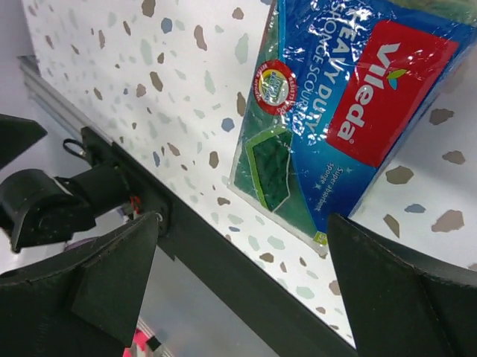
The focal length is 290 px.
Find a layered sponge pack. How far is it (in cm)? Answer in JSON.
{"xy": [350, 71], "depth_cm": 11.1}
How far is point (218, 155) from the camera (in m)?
0.280
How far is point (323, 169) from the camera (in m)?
0.137
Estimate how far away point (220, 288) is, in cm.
38.3
